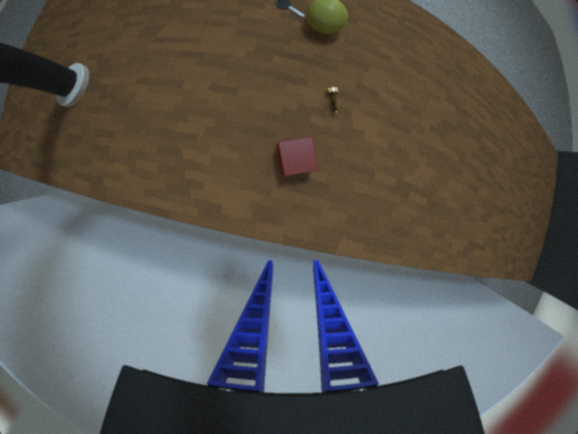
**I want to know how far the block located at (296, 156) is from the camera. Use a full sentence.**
In camera coordinates, the block located at (296, 156) has a depth of 28.4 centimetres.

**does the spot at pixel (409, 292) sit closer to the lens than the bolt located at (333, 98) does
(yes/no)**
No.

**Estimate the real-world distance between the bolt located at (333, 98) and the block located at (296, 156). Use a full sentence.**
The distance separating the bolt located at (333, 98) and the block located at (296, 156) is roughly 12.0 centimetres.

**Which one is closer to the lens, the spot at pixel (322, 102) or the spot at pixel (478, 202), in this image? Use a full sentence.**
Comparing the spot at pixel (322, 102) with the spot at pixel (478, 202), the nearer to the camera is the spot at pixel (322, 102).

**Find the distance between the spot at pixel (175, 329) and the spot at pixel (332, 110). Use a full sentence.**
The direct distance between the spot at pixel (175, 329) and the spot at pixel (332, 110) works out to 39.9 centimetres.

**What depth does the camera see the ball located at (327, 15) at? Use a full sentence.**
The ball located at (327, 15) sits 23.2 centimetres from the camera.

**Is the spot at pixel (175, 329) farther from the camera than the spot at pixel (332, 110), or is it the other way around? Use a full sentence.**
Out of the spot at pixel (175, 329) and the spot at pixel (332, 110), the one further from the camera is the spot at pixel (332, 110).

